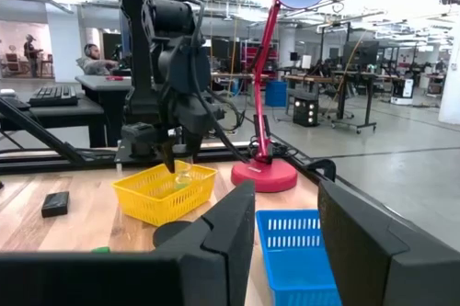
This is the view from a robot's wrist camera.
If the robot picked up the yellow basket seen at (157, 204), which horizontal direction would it need to carry it to reach the blue basket seen at (300, 277)?

right

Considering only vertical motion in the image, which direction moves the gripper away from the blue basket seen at (300, 277)?

up

From the blue basket seen at (300, 277), is the yellow basket seen at (157, 204) down or up in the frame?

up

